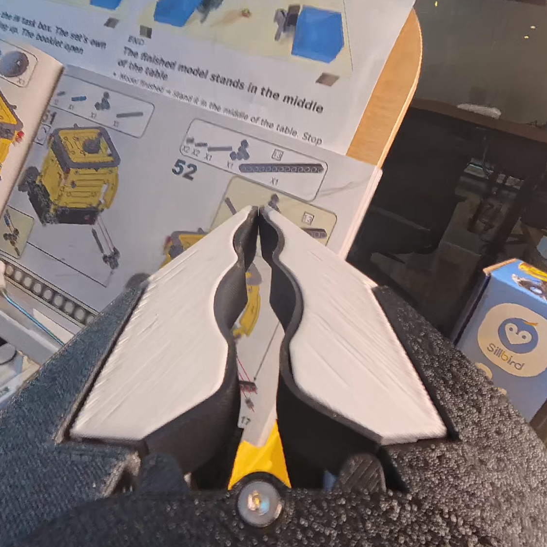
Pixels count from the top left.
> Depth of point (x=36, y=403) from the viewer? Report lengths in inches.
Approximately 2.7in.
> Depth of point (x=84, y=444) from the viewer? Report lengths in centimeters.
I'd say 6.4cm.
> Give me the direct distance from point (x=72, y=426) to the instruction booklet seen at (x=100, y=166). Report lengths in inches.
Looks like 6.5in.
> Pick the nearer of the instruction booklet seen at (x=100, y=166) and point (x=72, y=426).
Pretty sure it's point (x=72, y=426).
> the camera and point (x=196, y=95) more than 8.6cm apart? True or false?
true
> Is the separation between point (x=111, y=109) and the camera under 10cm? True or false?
false
